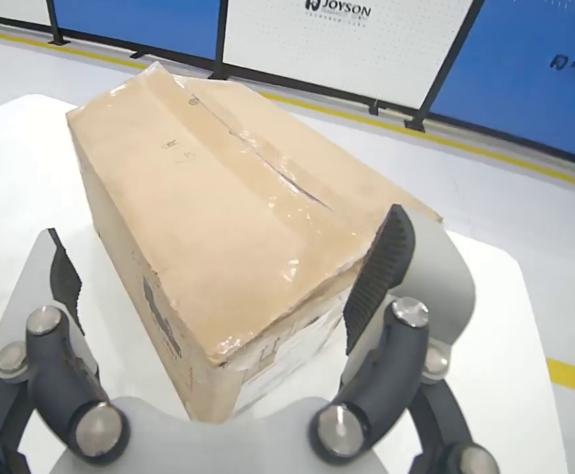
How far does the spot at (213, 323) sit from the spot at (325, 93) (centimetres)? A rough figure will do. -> 249 centimetres
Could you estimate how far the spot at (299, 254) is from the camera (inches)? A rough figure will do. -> 9 inches
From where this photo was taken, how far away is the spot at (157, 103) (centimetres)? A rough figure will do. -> 29 centimetres
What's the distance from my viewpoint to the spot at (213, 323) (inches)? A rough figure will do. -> 8 inches
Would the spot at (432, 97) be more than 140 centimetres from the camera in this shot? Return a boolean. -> true
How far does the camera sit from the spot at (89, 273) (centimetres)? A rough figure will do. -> 36 centimetres
